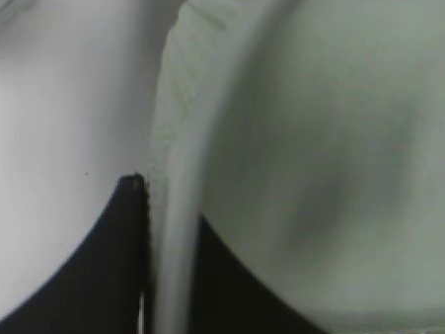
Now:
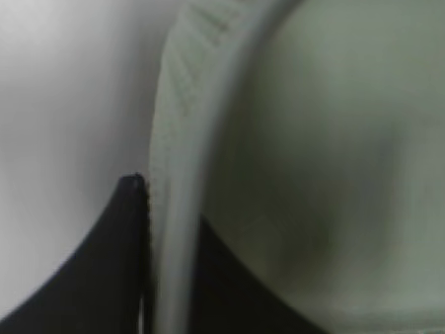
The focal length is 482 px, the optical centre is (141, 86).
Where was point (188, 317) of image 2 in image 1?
on the gripper
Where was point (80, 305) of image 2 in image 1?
on the gripper
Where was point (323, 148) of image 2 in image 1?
[425, 94]
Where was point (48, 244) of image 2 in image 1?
[119, 152]
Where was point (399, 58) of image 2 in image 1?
out of view
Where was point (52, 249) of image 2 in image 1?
[122, 157]
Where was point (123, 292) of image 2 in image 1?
on the gripper
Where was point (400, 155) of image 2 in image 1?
out of view
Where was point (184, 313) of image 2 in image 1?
on the gripper
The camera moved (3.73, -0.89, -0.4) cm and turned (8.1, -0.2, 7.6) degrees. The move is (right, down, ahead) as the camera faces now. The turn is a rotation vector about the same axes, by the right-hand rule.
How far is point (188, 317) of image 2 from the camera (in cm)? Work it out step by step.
Same point in image 1: it moves with the camera, so can't triangulate
Estimated depth ≈ 6.5 cm
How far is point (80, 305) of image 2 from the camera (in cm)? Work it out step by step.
Same point in image 1: it moves with the camera, so can't triangulate
Estimated depth ≈ 6.8 cm
